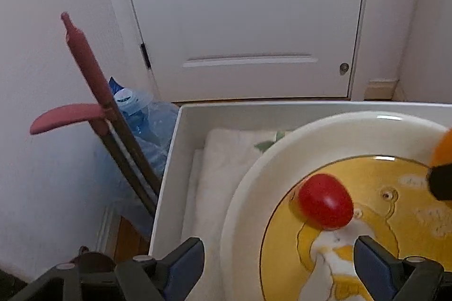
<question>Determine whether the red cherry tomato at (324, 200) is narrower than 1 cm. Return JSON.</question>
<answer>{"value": false}</answer>
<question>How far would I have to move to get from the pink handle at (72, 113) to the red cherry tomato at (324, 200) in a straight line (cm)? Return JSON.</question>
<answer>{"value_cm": 31.2}</answer>
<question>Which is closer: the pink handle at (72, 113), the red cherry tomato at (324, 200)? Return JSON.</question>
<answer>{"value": "red cherry tomato"}</answer>
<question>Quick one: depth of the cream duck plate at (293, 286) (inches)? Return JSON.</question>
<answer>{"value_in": 7.6}</answer>
